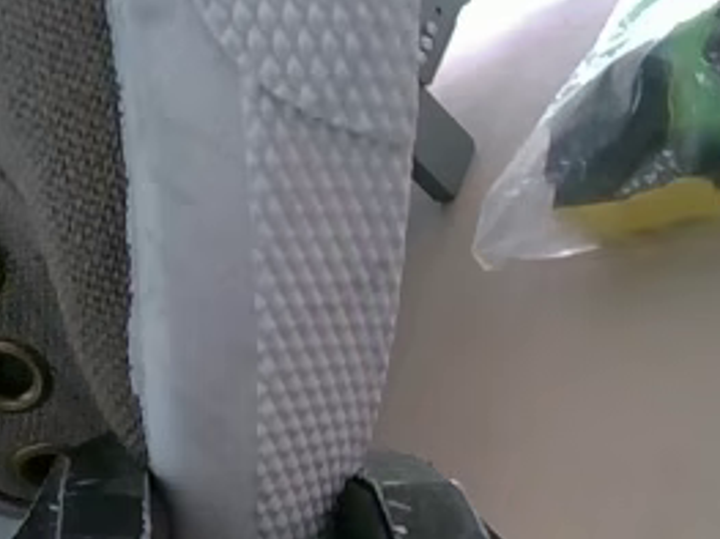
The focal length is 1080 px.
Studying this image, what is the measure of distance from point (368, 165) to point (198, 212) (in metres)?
0.01

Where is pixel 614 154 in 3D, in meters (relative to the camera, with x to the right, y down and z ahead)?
(0.093, -0.042, 0.439)

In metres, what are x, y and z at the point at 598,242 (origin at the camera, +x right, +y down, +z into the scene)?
(0.096, -0.010, 0.477)

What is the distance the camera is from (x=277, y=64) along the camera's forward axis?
0.07 m

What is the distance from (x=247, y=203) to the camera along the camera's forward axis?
75 mm

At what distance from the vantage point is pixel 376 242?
0.266 ft

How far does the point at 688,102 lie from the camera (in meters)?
0.41

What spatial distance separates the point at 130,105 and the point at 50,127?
1.4 centimetres

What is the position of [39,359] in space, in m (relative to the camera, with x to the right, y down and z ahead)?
(-0.031, 0.009, 0.102)

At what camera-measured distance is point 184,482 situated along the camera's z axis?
0.08 metres

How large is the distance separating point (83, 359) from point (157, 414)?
0.046 ft

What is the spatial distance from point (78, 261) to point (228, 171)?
0.02 m

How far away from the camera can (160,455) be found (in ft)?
0.26

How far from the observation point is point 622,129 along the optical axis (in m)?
0.43

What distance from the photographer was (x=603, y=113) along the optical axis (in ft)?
1.44

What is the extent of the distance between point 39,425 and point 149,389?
3.4cm

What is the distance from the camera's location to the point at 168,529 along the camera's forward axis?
79 mm
